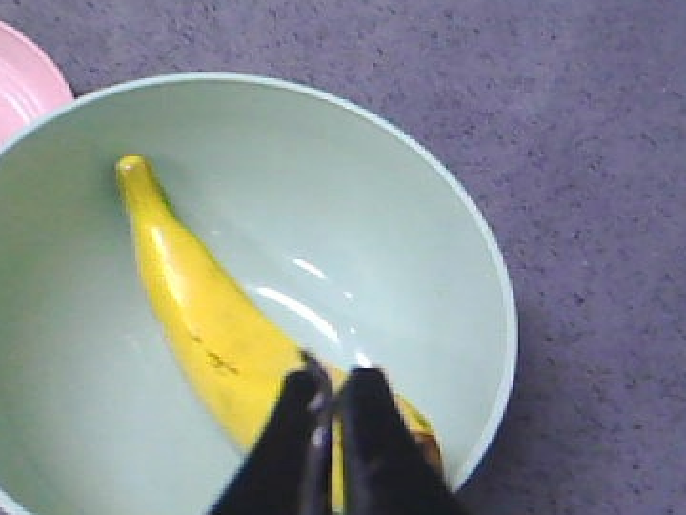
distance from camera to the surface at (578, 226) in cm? 48.1 cm
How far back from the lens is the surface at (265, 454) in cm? 9.3 cm
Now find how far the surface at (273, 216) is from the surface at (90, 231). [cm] 7.6 cm
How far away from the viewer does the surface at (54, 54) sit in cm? 49.6 cm
